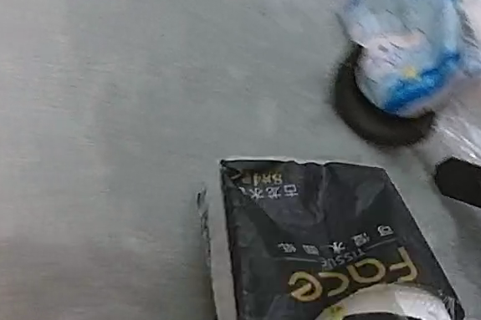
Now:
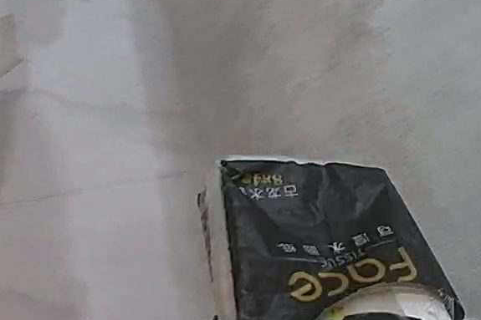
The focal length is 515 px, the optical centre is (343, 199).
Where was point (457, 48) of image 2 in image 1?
[4, 56]
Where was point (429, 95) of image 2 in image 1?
out of view
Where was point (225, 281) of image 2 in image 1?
on the gripper
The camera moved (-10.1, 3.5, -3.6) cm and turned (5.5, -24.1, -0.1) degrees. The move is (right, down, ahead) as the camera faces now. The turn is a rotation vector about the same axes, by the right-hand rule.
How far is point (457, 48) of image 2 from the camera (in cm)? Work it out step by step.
Match in image 1: (4, 56)
Lens distortion: too large to triangulate
Depth by eye ~ 22.6 cm
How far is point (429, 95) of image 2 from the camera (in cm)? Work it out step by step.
Match in image 1: out of view, so can't triangulate
Depth by eye ~ 22.0 cm
